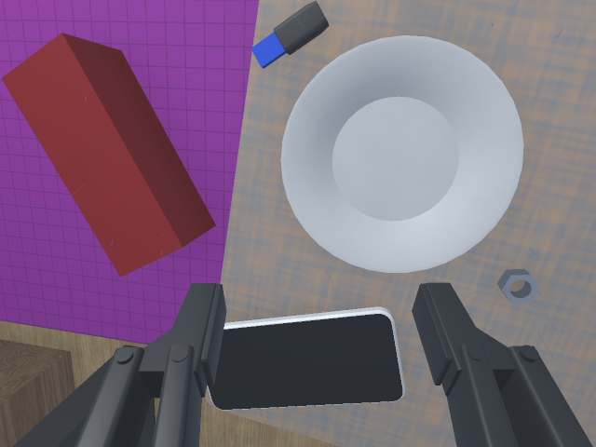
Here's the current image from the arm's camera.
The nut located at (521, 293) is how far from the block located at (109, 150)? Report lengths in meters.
Roughly 0.273 m
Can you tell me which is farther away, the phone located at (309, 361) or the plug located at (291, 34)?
The phone
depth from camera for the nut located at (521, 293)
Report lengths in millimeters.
Roughly 244 mm
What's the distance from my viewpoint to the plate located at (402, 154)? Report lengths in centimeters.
Roughly 23.6 cm
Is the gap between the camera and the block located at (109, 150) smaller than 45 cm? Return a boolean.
True
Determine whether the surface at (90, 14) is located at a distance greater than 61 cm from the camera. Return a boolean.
False
